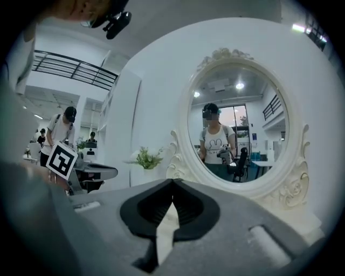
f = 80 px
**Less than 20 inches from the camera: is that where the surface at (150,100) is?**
No

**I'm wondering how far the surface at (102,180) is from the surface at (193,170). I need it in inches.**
They're about 12.7 inches apart.

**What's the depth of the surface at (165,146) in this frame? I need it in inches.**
About 18.6 inches from the camera.

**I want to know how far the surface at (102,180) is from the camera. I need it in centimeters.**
Maybe 16.4 centimeters.

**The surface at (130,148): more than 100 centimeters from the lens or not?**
No

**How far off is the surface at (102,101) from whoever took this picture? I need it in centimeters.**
203.6 centimeters from the camera.

